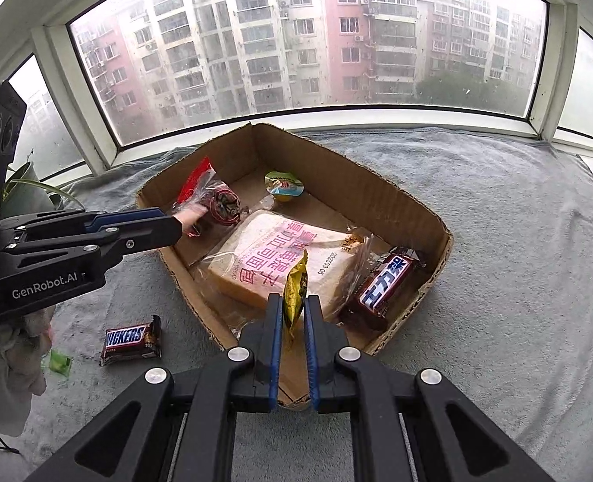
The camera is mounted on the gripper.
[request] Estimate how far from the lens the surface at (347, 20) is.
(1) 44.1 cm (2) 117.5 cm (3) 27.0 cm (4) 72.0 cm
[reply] 3
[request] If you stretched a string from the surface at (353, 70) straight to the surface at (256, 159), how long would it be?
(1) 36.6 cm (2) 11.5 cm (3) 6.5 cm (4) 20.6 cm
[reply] 4
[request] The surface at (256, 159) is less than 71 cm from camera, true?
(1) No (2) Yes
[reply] 2
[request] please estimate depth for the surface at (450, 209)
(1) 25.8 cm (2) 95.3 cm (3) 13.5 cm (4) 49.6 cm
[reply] 1
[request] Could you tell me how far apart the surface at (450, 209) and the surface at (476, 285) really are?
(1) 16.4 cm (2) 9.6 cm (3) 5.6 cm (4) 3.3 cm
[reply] 2
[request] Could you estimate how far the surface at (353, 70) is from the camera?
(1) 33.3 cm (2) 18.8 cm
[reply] 1
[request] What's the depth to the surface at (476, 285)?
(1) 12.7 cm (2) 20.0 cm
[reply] 2
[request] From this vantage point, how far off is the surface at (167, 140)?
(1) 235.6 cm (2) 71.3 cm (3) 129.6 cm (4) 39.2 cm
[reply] 4
